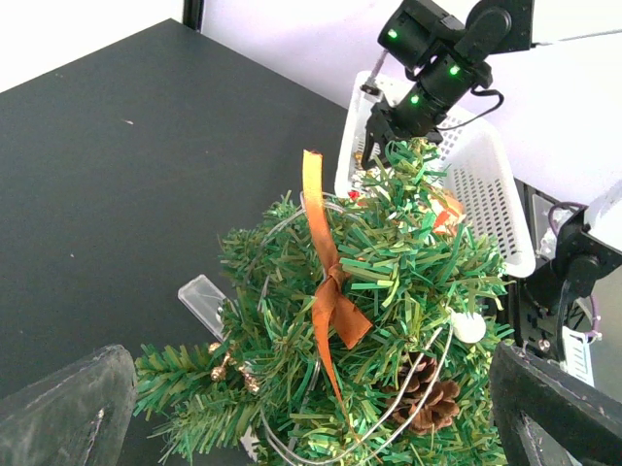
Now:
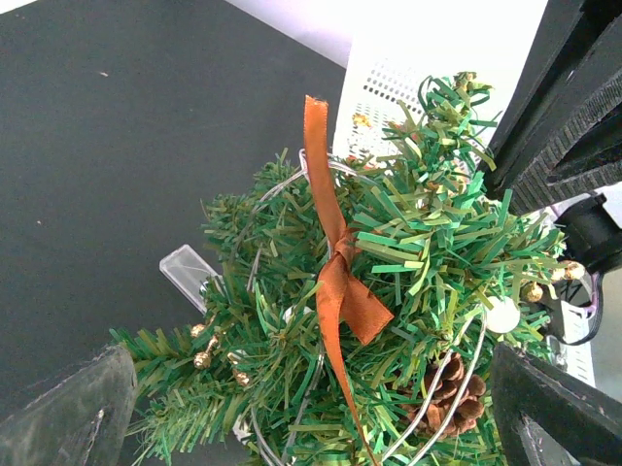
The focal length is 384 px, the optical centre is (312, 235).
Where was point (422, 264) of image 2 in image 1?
[392, 283]
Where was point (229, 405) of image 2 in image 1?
[242, 413]
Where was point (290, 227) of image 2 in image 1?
[292, 256]
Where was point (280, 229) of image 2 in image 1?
[284, 258]
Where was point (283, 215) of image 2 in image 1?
[286, 246]
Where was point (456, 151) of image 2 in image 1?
[416, 195]
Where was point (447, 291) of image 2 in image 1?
[412, 304]
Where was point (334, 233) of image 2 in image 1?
[327, 260]
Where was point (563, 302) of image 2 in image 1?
[564, 327]
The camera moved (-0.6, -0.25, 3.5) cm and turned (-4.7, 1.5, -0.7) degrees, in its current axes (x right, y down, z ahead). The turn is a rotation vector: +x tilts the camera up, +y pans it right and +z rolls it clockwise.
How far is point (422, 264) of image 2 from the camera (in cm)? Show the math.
In image 1: (392, 283)
Lens distortion: small
Corrected for the turn = (392, 283) rotated by (4.7, -1.5, 0.7) degrees = (381, 252)
Disparity in x = 381 - 422 = -41 px
Pixels from centre = 381 - 312 = 69 px
Depth = (focal length * move right - pixels from centre * move ahead) / disparity = (384 * (-0.6) - 69 * 3.5) / (-41) = (-230.4 - 241.5) / (-41) = -471.9 / (-41) = 11.5 cm
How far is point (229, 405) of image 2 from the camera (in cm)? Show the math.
In image 1: (242, 413)
Lens distortion: small
Corrected for the turn = (242, 413) rotated by (4.7, -1.5, 0.7) degrees = (232, 376)
Disparity in y = 376 - 405 = -29 px
Pixels from centre = 376 - 235 = 141 px
Depth = (focal length * move down - pixels from centre * move ahead) / disparity = (384 * (-0.25) - 141 * 3.5) / (-29) = (-96 - 493.5) / (-29) = -589.5 / (-29) = 20.3 cm
